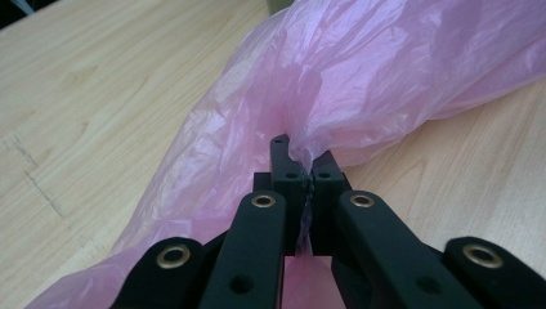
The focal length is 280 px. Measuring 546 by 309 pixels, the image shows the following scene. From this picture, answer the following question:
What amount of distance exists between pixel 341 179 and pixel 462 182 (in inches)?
4.78

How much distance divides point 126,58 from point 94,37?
68mm

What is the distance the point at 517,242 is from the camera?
0.461ft

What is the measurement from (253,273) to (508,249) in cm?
15.3

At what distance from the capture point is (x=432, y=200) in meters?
0.158

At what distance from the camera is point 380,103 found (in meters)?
0.106

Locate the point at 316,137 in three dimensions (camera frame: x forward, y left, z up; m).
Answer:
(0.098, -0.016, 0.006)

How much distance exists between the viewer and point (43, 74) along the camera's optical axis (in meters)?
0.273

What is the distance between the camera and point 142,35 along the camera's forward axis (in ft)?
0.956

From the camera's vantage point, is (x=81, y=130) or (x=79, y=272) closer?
(x=79, y=272)

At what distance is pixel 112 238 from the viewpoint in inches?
6.56

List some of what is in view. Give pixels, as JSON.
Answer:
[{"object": "pink film", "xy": [361, 84]}]

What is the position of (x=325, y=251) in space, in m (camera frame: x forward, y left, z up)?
(0.085, -0.016, -0.030)

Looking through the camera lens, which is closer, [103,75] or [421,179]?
[421,179]

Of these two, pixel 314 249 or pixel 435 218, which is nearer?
pixel 314 249

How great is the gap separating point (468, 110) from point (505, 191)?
60 millimetres

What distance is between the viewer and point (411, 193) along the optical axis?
162 mm

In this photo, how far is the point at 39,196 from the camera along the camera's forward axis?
190 mm
